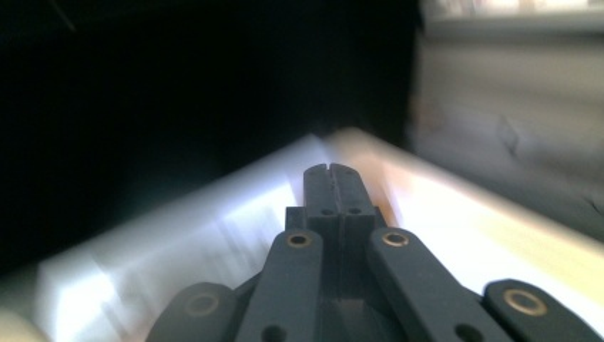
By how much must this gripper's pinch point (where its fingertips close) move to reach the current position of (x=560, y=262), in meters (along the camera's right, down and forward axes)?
(0.298, 0.103, 0.251)

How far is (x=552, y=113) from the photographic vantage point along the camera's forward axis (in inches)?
46.92

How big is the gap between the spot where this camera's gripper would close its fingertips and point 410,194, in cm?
44.3

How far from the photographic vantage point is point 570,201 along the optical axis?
50.23 inches

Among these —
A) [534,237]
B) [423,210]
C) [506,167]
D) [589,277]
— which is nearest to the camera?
[589,277]

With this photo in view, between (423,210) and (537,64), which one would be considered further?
(537,64)

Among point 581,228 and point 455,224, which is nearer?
point 455,224

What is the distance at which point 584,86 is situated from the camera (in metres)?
1.073

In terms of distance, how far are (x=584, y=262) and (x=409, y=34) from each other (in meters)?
1.078

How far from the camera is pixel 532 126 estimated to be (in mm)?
1274

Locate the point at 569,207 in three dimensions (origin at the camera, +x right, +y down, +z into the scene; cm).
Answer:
(109.2, 15.0, 125.3)

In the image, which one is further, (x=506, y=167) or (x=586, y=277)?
(x=506, y=167)

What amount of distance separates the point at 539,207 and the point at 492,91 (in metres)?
0.525

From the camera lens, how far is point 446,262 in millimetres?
371

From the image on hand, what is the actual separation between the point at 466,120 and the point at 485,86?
0.644 ft

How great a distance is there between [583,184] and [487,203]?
4.182ft

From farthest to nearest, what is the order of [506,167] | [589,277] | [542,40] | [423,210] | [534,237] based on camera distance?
[506,167], [542,40], [423,210], [534,237], [589,277]

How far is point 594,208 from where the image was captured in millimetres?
1220

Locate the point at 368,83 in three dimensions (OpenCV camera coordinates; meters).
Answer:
(0.263, -0.344, 1.220)

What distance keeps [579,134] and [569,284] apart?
114.1 cm

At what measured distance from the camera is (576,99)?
3.644 ft

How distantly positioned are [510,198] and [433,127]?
28.45 inches

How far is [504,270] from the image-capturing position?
36.7 cm

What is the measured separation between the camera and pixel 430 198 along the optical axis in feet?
1.641

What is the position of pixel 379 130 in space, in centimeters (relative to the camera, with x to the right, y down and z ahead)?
(34.2, -17.7, 135.7)

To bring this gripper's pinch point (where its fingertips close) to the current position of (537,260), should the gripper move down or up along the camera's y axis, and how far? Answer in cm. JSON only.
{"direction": "down", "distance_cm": 10.1}
